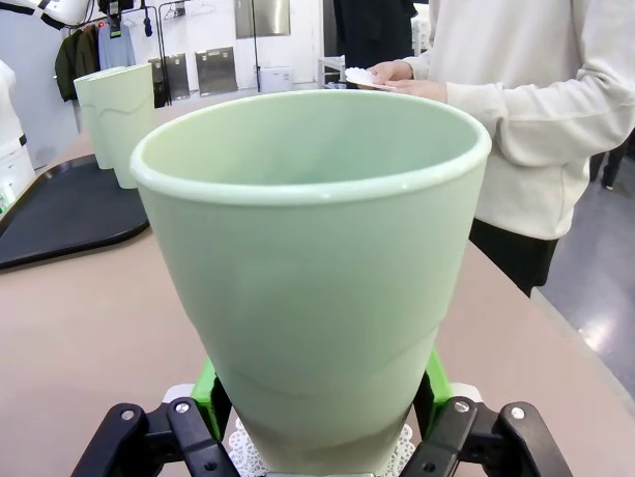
From the look of it, the point at <434, 386> is 10.7 cm from the camera.
Between the point at <569, 181> and the point at <13, 170>, the one lying at greater depth is the point at <13, 170>.
A straight line from the point at <604, 205> to the point at <434, 386> would be 322.4 cm long.
The camera is separated from the point at <539, 356> by 21.5 cm.
The estimated depth of the point at <470, 93> from the camera is 43.0 cm.
